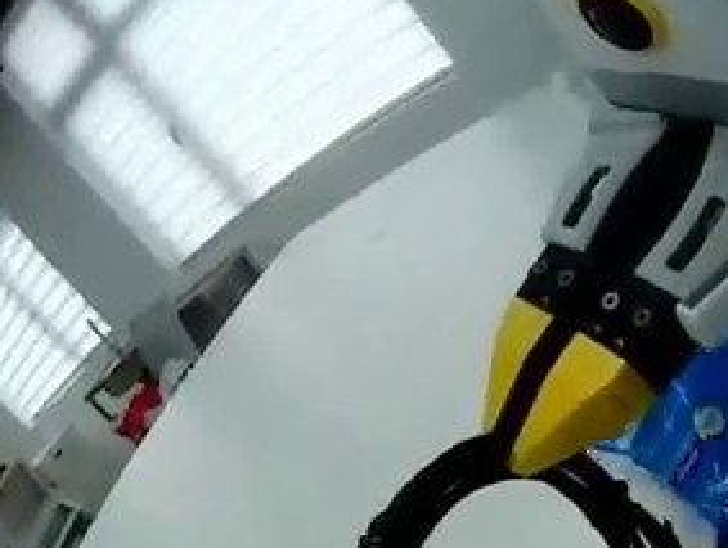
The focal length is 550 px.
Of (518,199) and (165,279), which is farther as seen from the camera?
(165,279)

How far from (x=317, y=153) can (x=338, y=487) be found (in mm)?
2021

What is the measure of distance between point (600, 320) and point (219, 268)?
244.2 cm

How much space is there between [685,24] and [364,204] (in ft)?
4.743

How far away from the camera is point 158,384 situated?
7.750 feet

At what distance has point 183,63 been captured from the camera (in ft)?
7.434

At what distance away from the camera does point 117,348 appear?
303.5cm

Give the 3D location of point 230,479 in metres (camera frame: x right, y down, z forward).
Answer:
(-0.168, 0.244, 0.623)

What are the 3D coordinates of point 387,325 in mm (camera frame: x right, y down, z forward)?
(29, 65, 690)

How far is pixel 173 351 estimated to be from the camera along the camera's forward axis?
227.9cm

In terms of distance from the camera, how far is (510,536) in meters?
0.290

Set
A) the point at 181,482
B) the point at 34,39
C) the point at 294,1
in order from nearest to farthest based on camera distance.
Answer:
the point at 181,482 < the point at 294,1 < the point at 34,39

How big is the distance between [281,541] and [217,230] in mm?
2345

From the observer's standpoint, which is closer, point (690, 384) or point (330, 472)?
point (690, 384)

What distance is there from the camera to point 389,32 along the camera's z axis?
2.018m

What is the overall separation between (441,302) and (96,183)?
2.596 metres

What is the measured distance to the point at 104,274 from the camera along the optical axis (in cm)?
296.2

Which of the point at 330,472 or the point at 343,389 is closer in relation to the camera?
the point at 330,472

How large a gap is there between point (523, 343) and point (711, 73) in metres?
0.102

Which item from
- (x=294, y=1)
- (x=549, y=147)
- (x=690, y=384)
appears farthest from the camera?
(x=294, y=1)

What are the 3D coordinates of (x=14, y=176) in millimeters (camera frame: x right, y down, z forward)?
(-2053, -735, 2773)

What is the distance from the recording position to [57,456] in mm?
2833

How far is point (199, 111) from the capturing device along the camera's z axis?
93.33 inches
